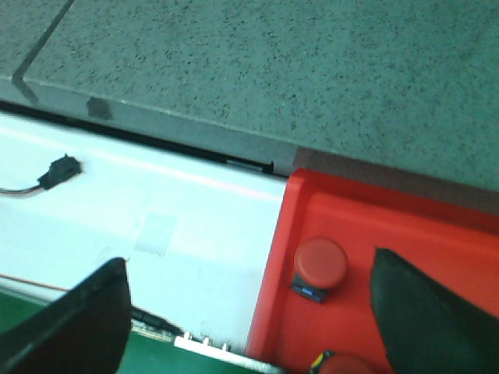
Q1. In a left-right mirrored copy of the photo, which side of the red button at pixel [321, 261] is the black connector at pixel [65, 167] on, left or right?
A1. right

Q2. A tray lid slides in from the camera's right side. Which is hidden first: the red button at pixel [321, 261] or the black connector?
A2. the red button

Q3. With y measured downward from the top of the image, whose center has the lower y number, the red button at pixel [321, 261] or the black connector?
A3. the black connector

